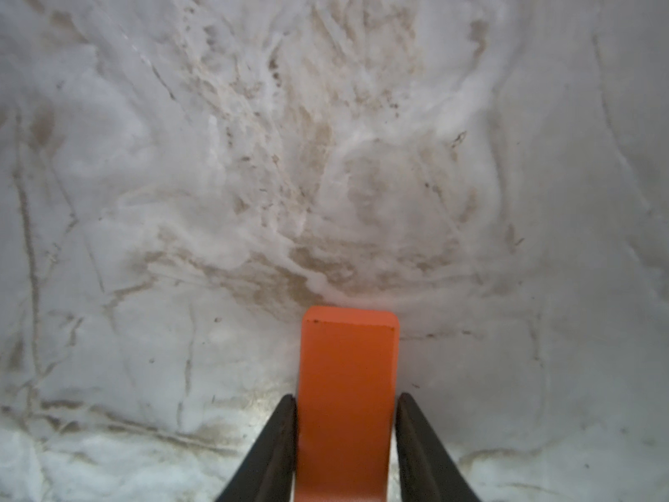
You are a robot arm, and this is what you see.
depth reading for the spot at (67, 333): 11.0 centimeters
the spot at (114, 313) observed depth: 10.7 centimeters
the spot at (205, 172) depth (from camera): 10.0 centimeters
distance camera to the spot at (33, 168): 10.6 centimeters
